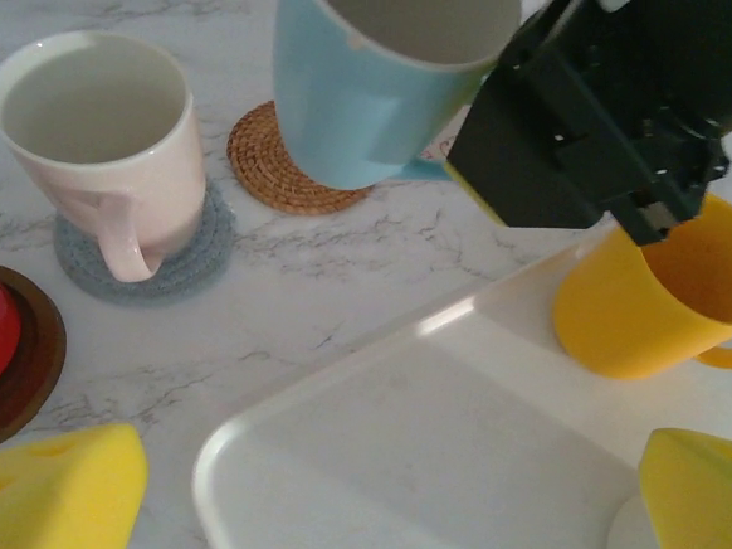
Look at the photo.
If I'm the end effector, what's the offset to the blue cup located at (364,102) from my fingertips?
To get to the blue cup located at (364,102): 0.4 inches left, 2.0 inches up and 3.9 inches forward.
